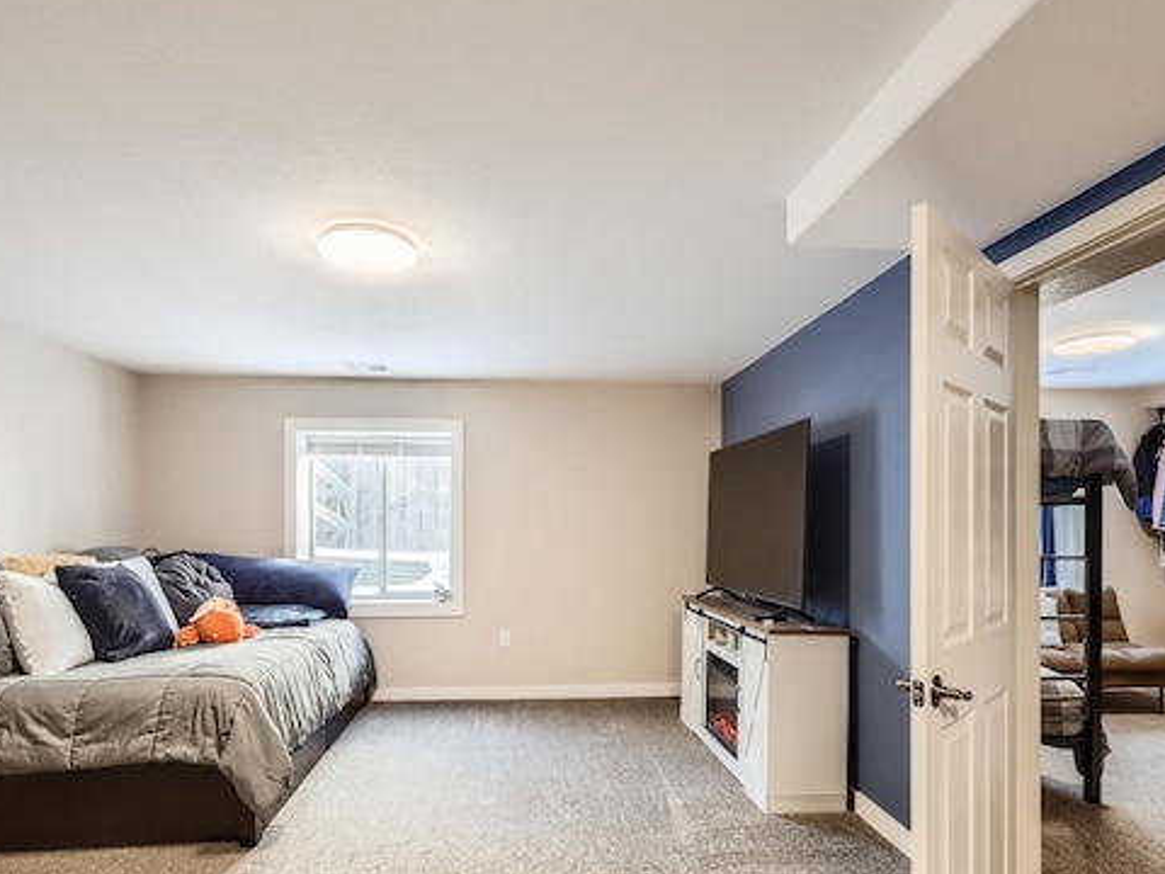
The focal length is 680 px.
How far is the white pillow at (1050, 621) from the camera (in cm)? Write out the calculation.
Opposite edges: (1047, 589), (1051, 647)
Physical size ≈ 39.2 cm
Apparent size = sqrt((1051 - 1047)^2 + (647 - 589)^2) = 58 px
Depth = focal length * physical size / apparent size = 680 * 39.2 / 58 = 459.6 cm
